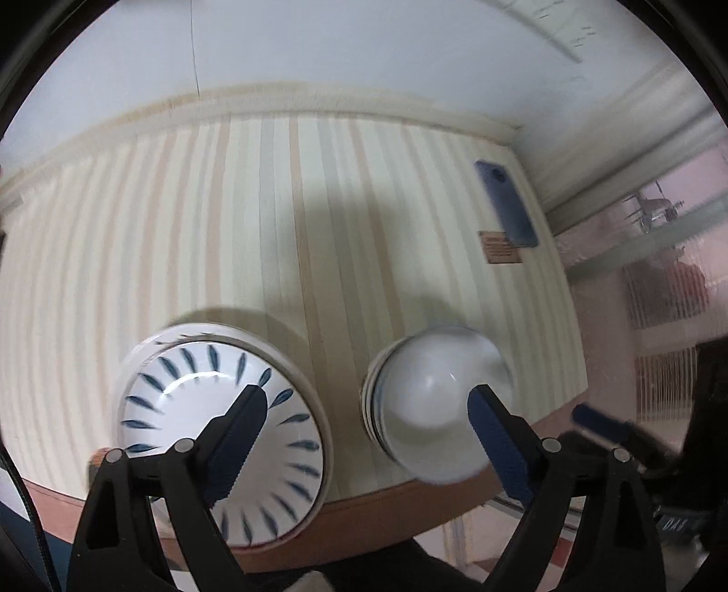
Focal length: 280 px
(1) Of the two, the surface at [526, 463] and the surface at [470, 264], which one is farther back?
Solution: The surface at [470, 264] is the farther one.
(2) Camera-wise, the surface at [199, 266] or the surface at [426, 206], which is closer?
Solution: The surface at [199, 266], it seems.
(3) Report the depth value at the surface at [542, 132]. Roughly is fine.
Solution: That's 39 centimeters.
